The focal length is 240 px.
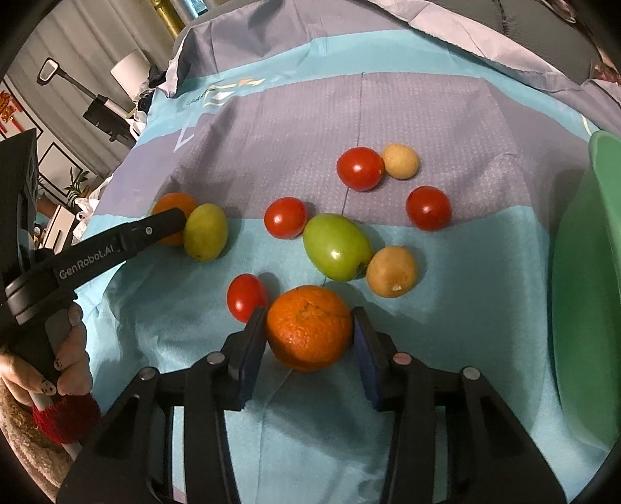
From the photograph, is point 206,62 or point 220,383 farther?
point 206,62

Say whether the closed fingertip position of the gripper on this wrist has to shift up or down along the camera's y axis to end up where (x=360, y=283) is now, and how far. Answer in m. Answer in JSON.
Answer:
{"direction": "up", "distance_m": 0.020}

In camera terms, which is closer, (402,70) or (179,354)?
(179,354)

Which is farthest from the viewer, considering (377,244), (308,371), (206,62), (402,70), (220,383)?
(206,62)

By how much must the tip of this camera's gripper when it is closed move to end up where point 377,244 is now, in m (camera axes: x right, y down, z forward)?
(0.038, -0.042, 0.011)

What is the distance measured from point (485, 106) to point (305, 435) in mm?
247

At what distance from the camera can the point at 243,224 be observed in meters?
0.179

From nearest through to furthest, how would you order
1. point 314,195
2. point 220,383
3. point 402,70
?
1. point 220,383
2. point 314,195
3. point 402,70

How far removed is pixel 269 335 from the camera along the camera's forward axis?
4.01 inches

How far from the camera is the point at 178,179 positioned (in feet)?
0.648

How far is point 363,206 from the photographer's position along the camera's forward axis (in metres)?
0.156

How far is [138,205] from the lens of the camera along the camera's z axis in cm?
25.0

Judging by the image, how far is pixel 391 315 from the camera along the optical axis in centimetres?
11.7

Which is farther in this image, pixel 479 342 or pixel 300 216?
pixel 300 216

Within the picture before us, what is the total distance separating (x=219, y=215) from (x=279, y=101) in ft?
0.499

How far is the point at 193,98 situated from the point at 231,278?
442 mm

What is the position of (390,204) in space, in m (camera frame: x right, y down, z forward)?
(0.052, -0.032, 0.150)

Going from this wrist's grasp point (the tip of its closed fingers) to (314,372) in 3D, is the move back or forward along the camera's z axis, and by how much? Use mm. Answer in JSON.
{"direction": "back", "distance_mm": 22}

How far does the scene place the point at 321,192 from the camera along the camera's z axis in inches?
6.69

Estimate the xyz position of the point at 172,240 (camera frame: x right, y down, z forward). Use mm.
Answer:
(-108, -10, 162)

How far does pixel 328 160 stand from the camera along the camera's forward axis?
181mm

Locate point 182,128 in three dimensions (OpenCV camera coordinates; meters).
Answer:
(-0.208, -0.202, 0.304)

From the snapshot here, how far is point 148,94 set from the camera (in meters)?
0.409

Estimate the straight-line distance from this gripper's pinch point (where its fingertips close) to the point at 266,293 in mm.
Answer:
31

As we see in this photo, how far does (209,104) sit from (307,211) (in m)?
0.291

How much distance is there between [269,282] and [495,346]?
13.3 centimetres

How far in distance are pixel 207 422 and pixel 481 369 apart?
10.9 centimetres
